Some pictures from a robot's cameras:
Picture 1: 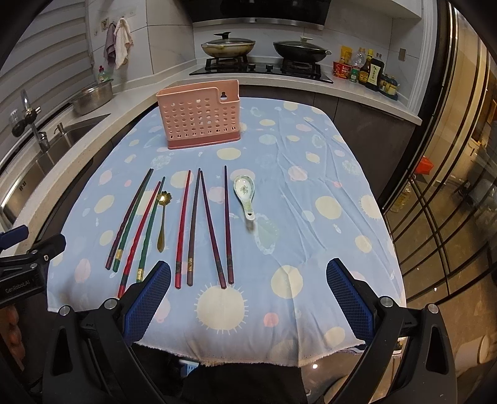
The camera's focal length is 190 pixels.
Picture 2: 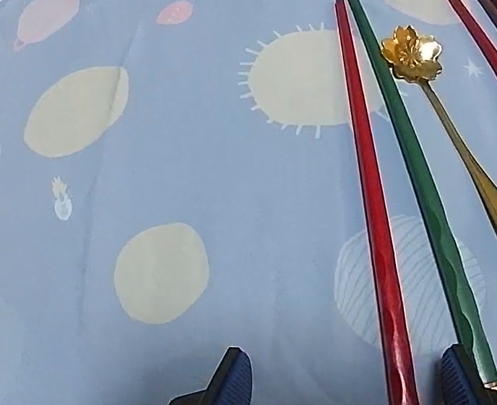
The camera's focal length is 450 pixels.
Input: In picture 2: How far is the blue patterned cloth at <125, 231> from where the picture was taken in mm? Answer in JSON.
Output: {"value_mm": 151}
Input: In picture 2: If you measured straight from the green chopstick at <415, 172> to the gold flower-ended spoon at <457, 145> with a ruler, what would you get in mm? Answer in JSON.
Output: {"value_mm": 24}
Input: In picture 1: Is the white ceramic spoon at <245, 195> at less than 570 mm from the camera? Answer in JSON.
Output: {"value": true}
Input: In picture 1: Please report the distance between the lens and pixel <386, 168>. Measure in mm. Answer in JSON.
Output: {"value_mm": 967}
